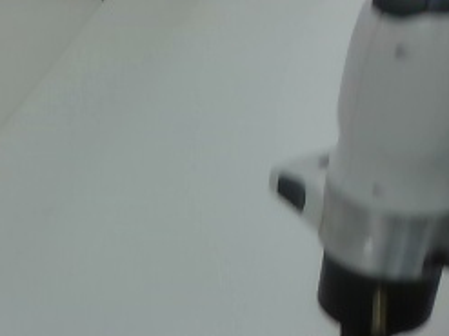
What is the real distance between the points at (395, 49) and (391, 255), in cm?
13.0
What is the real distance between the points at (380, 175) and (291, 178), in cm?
9.0
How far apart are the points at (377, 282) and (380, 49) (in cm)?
16.9
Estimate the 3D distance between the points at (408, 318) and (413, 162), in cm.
12.1
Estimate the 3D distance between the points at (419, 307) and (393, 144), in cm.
12.9
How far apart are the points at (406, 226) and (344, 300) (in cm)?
7.7
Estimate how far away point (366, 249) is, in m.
0.665
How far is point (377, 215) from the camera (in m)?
0.648
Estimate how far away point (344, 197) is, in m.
0.661
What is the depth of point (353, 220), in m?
0.661
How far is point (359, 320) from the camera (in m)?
0.704
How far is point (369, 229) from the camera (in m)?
0.656
